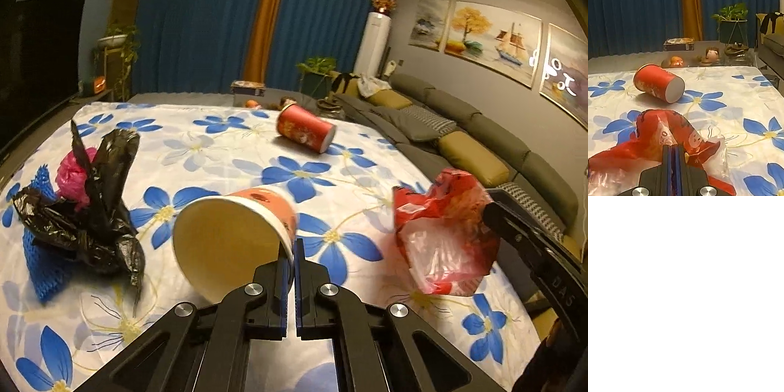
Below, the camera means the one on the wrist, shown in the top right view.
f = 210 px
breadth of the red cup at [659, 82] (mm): 58
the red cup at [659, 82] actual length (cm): 10.7
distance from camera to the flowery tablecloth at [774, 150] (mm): 266
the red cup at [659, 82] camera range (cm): 39.5
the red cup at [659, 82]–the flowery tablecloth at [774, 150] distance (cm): 23.8
